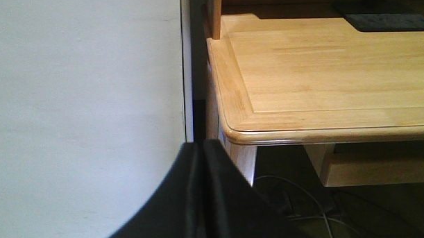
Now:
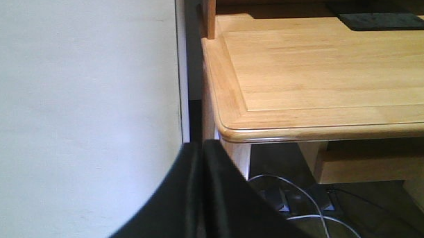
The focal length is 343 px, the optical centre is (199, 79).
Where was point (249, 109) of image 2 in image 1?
[255, 110]
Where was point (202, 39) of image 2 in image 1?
[208, 40]
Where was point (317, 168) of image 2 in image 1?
[323, 171]
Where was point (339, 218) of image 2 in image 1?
[343, 220]
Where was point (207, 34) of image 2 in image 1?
[213, 34]
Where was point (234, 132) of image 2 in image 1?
[240, 133]
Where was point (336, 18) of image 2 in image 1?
[343, 18]
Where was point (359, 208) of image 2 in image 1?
[364, 210]
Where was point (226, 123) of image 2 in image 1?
[232, 124]
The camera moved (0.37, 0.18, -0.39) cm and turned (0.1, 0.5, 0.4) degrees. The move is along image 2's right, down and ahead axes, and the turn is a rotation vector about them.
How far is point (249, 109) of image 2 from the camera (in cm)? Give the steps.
In image 1: (255, 110)
Lens distortion: small
With the camera's turn undone = (255, 110) rotated by (-0.1, -0.5, -0.4) degrees = (252, 110)
Parallax in x = 252 - 249 = 3 px, too small to triangulate
Depth ≈ 45.2 cm
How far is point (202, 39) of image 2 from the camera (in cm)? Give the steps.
In image 1: (208, 40)
Lens distortion: small
With the camera's turn undone = (208, 40) rotated by (-0.1, -0.5, -0.4) degrees = (205, 41)
Parallax in x = 205 - 202 = 3 px, too small to triangulate
Depth ≈ 71.2 cm
